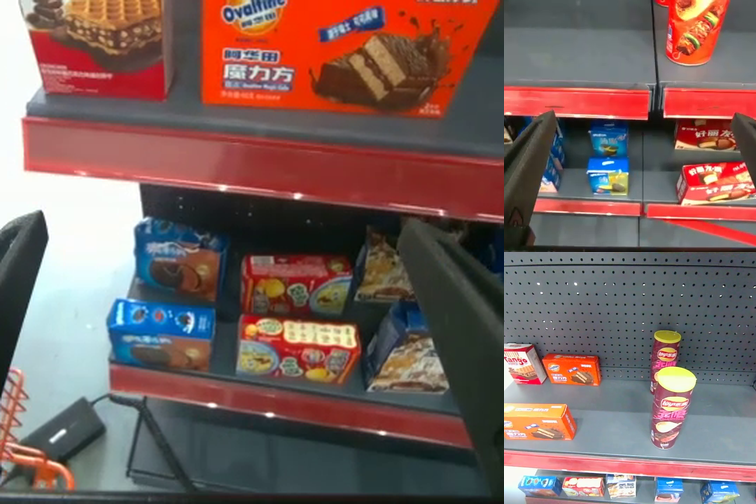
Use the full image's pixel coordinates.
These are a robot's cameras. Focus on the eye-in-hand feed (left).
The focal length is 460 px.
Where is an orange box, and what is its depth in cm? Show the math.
Location: (340, 56)
Opposite edges: (203, 58), (471, 58)
Size in the image = 471 − 203 = 268 px
Physical size ≈ 17.3 cm
Depth = focal length × physical size ÷ size in the image = 460 × 17.3 ÷ 268 = 29.7 cm
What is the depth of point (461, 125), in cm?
32.2
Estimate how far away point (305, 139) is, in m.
0.32
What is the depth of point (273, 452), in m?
1.02
